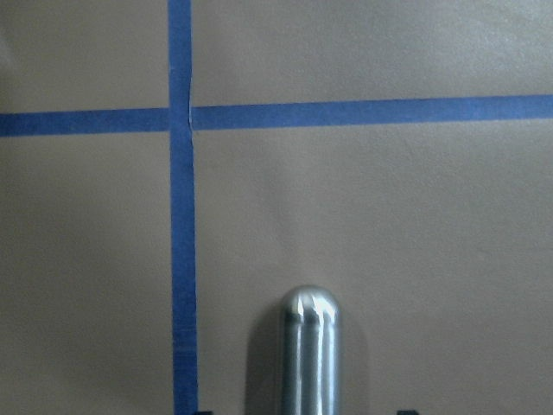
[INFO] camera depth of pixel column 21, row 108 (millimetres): 166
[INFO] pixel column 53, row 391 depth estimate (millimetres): 159
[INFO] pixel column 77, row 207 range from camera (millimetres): 163
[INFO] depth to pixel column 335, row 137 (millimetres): 162
